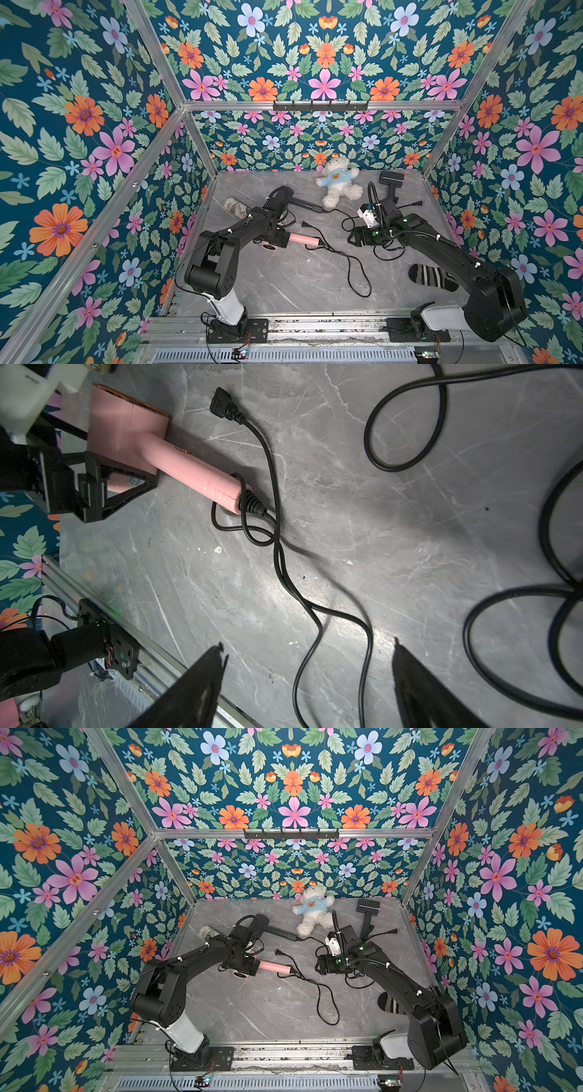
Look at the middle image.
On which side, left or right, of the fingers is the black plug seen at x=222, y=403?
Left

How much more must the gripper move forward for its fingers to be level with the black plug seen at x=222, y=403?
0.220 meters

